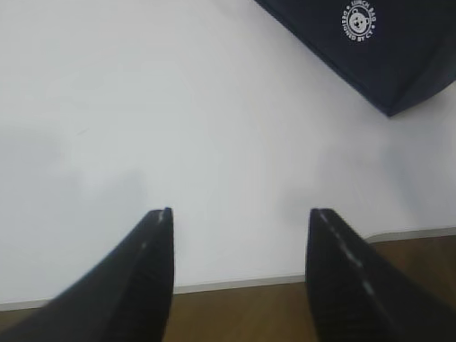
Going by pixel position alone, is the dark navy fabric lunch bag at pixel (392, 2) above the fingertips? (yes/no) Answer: Yes.
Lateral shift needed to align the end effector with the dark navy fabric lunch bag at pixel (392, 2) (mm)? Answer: 105 millimetres to the right.
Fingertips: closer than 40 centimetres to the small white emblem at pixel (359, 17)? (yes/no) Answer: Yes.
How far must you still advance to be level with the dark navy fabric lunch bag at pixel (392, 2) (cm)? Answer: Around 21.7 centimetres.
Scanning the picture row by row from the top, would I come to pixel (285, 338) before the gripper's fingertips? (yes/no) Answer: No.
